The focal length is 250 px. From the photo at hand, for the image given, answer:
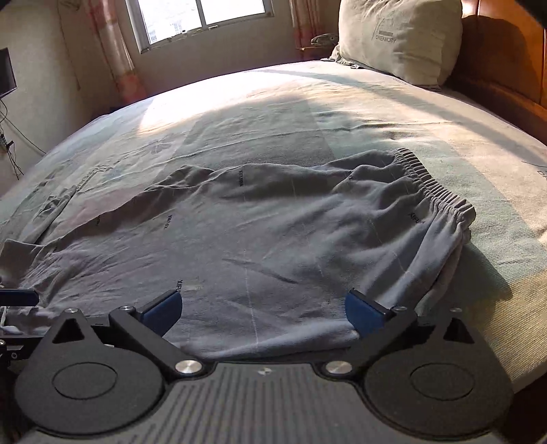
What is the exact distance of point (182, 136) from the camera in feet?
1.506

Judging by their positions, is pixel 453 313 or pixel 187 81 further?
pixel 187 81

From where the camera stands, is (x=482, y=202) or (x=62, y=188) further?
(x=62, y=188)

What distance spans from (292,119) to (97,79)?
2.841m

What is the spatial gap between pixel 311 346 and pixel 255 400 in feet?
0.298

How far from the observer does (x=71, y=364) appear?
0.043 meters

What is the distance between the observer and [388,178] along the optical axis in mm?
197

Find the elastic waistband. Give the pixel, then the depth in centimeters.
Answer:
[434,184], 17.2 centimeters

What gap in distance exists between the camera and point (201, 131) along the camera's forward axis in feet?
1.468

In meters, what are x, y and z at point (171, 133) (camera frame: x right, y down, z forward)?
(-0.202, -0.219, 0.493)

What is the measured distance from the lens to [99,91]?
202.3 cm

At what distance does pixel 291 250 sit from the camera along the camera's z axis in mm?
183

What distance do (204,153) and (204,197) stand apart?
0.135 m

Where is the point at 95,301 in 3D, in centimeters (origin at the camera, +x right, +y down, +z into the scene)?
(-14.9, 5.8, 18.1)

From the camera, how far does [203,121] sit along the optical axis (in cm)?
49.5

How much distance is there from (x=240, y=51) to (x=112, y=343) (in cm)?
263.8

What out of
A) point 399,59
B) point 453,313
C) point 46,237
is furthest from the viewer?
point 399,59

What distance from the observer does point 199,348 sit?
138 millimetres
